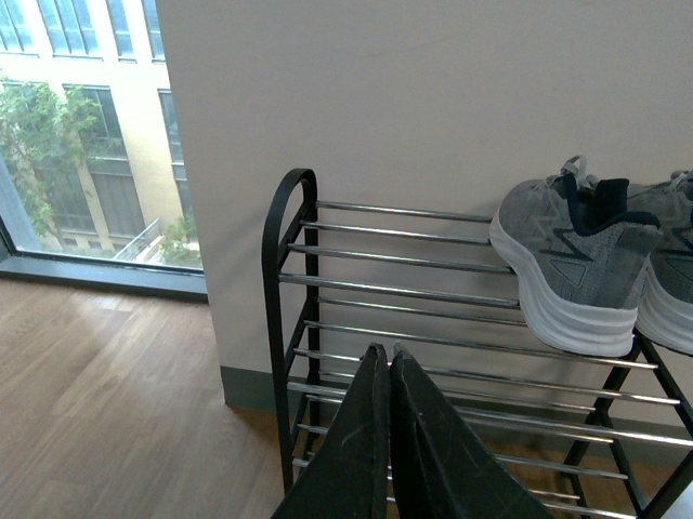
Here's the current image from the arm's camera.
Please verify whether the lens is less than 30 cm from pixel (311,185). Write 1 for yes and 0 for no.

0

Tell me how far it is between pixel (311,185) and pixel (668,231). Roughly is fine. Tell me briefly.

Roughly 35 cm.

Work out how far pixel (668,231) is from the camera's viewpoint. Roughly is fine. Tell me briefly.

Roughly 35 cm from the viewpoint.

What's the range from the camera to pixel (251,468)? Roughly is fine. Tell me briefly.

76 cm or so.

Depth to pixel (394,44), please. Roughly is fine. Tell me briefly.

Somewhere near 46 cm.

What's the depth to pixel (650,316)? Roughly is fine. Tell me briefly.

Close to 34 cm.

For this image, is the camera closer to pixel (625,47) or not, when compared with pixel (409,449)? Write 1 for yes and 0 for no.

0

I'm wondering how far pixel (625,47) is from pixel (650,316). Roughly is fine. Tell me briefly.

About 28 cm apart.

